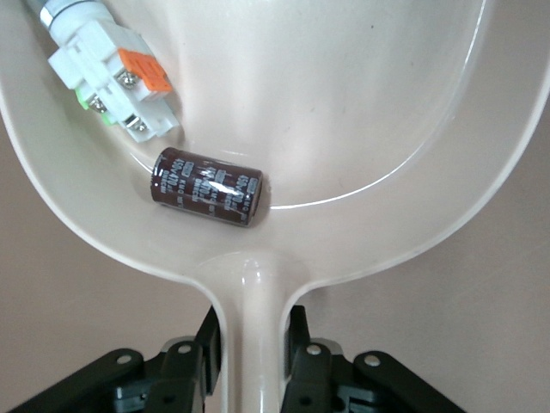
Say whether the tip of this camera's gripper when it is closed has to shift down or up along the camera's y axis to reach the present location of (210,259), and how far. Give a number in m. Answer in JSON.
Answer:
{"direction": "up", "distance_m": 0.040}

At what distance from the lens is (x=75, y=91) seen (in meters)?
0.16

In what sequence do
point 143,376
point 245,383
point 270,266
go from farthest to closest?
1. point 270,266
2. point 245,383
3. point 143,376

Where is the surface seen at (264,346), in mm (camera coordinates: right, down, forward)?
(-5, 55, 133)

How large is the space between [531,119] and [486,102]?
0.079 feet

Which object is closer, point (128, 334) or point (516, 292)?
point (516, 292)

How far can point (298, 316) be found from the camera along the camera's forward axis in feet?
0.48

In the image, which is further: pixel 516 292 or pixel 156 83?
pixel 516 292

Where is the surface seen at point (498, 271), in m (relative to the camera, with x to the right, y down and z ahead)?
(0.137, 0.038, 0.204)

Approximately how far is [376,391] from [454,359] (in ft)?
0.54

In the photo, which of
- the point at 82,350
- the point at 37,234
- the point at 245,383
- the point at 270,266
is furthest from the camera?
the point at 82,350

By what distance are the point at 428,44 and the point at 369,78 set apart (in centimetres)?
2.9

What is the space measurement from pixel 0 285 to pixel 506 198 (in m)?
0.36

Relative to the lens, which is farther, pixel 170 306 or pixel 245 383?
pixel 170 306

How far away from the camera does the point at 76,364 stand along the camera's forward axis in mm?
278

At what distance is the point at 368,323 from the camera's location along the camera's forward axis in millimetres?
229

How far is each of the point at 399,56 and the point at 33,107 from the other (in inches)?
6.52

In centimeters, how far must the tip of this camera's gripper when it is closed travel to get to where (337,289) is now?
7.8

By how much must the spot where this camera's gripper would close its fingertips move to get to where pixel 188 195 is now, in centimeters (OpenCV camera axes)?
(-3.4, -6.9, 0.3)

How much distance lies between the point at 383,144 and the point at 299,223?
0.192ft

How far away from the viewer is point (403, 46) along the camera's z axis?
154 millimetres

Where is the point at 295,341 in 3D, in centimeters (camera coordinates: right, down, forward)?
(0.7, 5.0, 12.7)

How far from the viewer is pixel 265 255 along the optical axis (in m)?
0.16

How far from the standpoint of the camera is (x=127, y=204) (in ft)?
0.54

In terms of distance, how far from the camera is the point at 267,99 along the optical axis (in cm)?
17.1

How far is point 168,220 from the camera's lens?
16.9cm

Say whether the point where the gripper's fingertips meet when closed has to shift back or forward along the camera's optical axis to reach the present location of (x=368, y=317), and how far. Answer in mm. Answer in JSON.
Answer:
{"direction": "forward", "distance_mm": 63}
